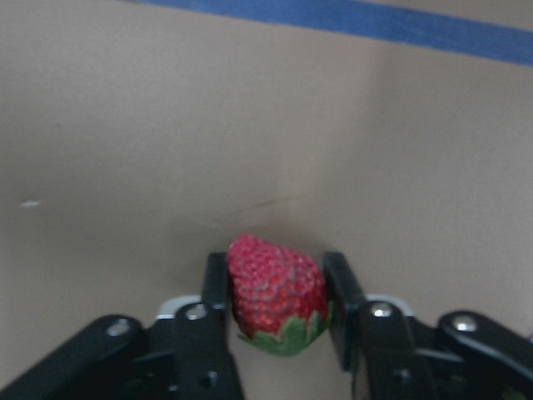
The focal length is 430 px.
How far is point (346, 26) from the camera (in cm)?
12.7
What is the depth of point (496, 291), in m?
0.153
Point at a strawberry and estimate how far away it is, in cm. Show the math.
Location: (280, 305)
Endpoints: (274, 245), (287, 355)
Span in pixels = √((287 - 274)² + (355 - 245)²) = 111 px
Physical span ≈ 3.4 cm
Depth = focal length × physical span / span in pixels = 430 × 3.4 / 111 = 13.2 cm
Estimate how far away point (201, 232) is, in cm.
14.4
